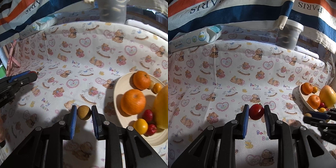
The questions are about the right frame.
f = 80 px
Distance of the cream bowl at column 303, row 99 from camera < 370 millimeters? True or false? true
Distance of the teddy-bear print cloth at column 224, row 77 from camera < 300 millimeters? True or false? true
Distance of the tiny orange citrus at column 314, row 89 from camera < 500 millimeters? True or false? true
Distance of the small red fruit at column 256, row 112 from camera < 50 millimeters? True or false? false
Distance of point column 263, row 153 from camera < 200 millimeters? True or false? true
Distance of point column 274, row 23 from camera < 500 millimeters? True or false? true
